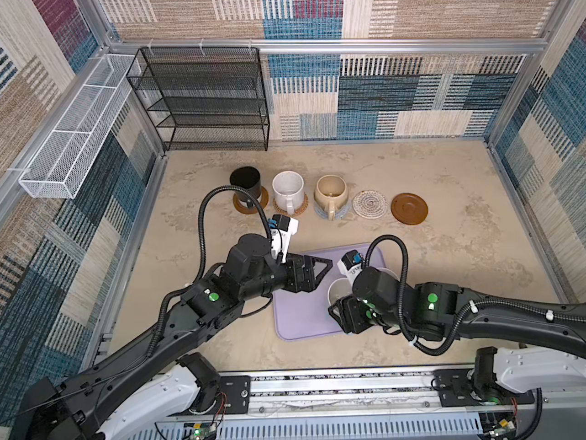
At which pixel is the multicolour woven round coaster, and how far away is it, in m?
(368, 204), 1.055 m
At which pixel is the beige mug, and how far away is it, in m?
(331, 190), 1.036 m
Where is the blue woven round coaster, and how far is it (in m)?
(340, 213), 1.036 m
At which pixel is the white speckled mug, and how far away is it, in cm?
(287, 187), 103.9 cm
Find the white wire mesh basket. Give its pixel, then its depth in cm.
(57, 167), 71.4 cm
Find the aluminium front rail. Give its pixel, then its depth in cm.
(277, 404), 74.1 cm
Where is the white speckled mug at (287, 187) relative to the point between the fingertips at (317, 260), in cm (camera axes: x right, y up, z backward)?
-8.6, 15.0, -28.8
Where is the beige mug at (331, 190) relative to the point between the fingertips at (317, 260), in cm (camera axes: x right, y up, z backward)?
4.4, 14.1, -28.5
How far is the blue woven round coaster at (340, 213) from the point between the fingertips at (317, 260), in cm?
30.2
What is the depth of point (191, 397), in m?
0.622
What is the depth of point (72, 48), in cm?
83.3
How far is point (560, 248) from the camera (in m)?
0.943
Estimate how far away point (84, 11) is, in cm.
85.8
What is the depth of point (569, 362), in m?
0.516
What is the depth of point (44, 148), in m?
0.689
